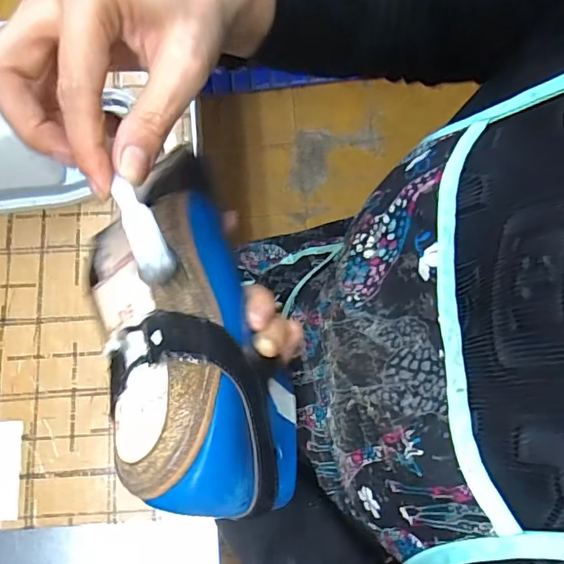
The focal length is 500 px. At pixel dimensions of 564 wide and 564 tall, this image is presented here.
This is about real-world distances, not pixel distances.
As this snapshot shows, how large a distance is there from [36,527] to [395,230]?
34.7 cm

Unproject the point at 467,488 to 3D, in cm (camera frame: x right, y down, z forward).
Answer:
(6.8, 7.7, 17.9)

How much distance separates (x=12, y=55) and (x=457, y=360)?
211 mm

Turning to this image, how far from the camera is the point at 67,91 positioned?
198 millimetres

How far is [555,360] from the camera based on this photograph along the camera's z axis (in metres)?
0.17

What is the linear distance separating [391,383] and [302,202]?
45.89 inches

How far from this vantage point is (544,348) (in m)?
0.17

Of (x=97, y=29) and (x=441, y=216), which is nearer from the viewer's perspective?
(x=97, y=29)

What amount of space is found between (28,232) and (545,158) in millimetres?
404

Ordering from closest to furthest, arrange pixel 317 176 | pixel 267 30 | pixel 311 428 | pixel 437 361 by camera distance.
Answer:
pixel 437 361, pixel 267 30, pixel 311 428, pixel 317 176

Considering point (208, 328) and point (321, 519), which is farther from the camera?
point (321, 519)

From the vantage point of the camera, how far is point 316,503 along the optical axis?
300 mm

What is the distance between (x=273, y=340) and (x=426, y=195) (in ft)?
0.34

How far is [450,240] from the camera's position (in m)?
0.22

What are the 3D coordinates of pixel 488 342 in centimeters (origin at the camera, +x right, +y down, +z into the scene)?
(7.6, 2.4, 18.6)

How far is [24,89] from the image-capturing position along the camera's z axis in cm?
20.5

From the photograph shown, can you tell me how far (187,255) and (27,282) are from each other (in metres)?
0.24

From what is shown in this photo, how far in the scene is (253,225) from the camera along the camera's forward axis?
1.33 metres

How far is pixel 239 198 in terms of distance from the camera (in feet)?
4.36

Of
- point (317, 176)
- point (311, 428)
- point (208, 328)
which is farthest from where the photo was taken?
point (317, 176)

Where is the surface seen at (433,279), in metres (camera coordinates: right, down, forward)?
(0.066, 0.001, 0.222)

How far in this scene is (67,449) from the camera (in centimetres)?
38.0

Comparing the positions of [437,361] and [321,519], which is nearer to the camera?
[437,361]
